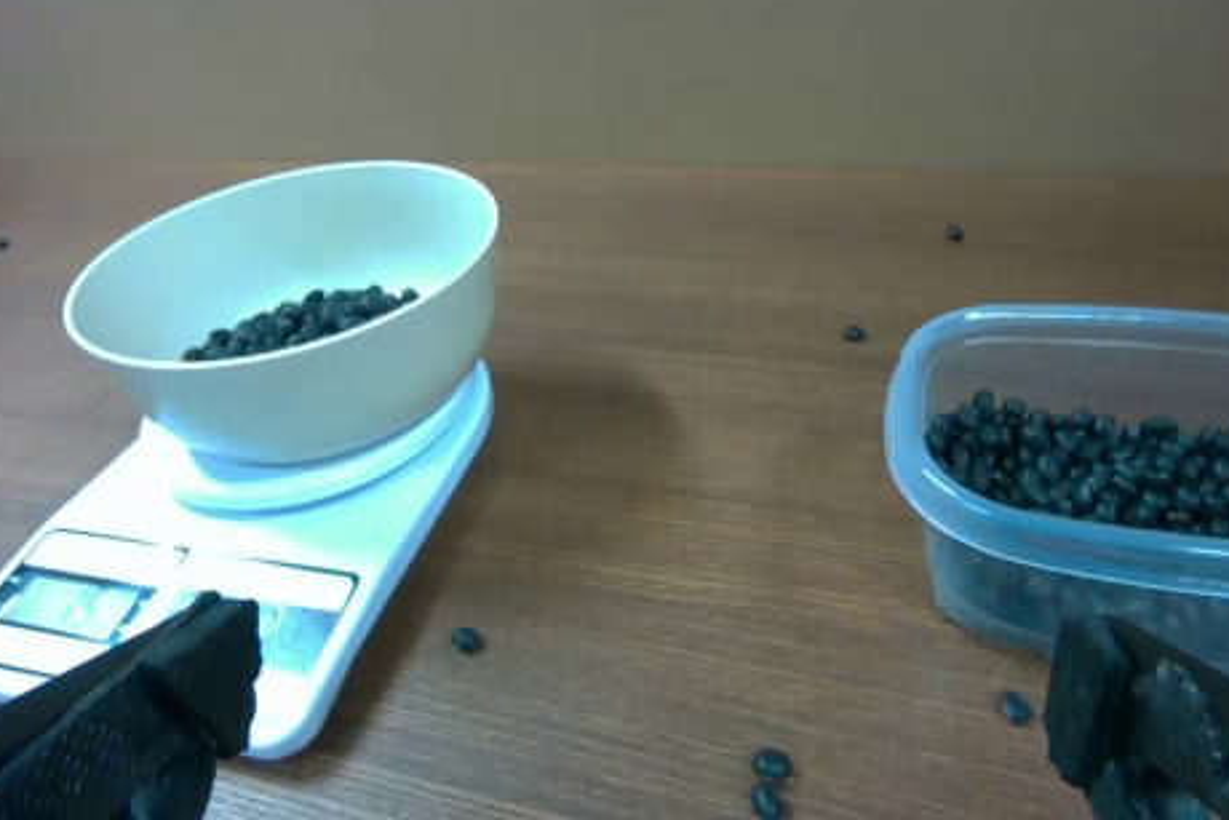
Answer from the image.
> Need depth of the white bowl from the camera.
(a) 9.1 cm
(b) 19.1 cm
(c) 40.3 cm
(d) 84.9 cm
c
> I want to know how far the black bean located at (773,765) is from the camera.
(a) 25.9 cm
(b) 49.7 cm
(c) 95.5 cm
a
